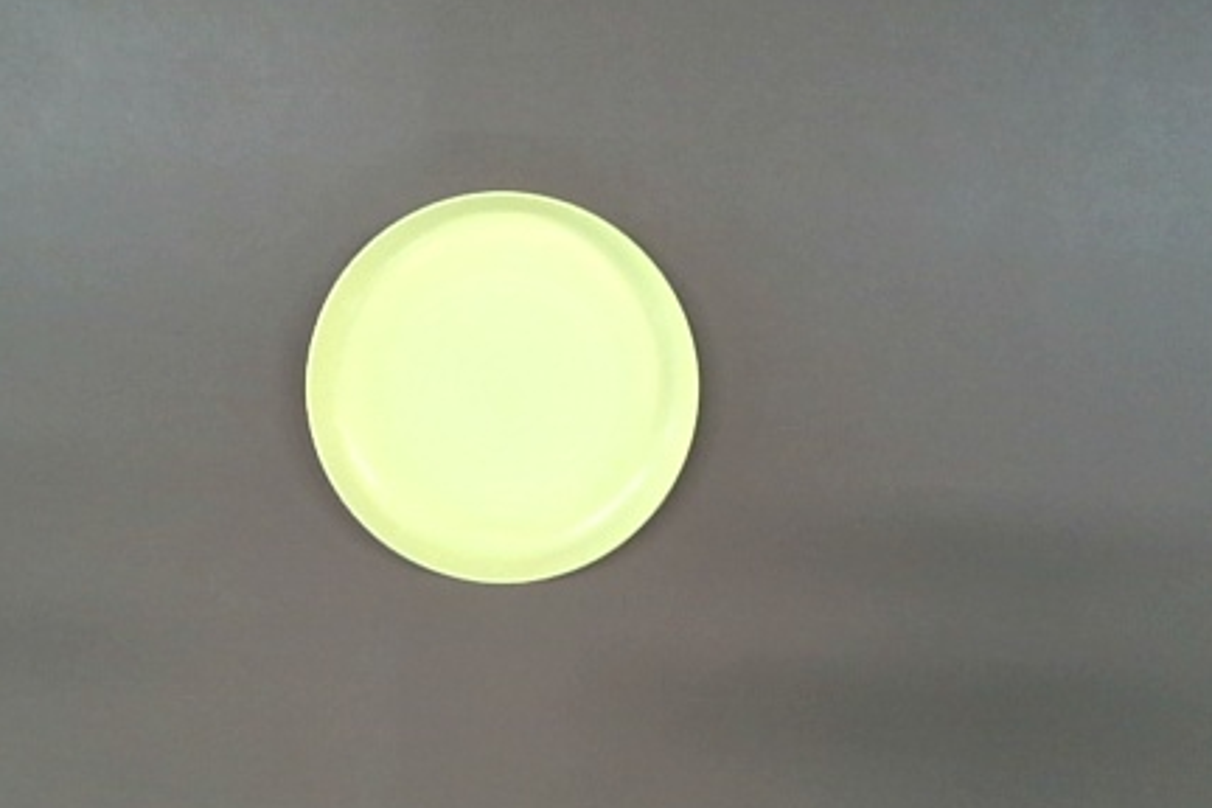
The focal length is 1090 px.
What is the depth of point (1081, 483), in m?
0.53
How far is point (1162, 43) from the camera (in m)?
0.48
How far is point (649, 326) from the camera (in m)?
0.51
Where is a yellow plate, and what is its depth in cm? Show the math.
Pixel: (500, 371)
Endpoints: (364, 249), (642, 527)
Apparent span = √((642 − 364)² + (527 − 249)²) = 393 px
Physical span ≈ 18.7 cm
Distance = focal length × physical span / apparent span = 1090 × 18.7 / 393 = 51.9 cm
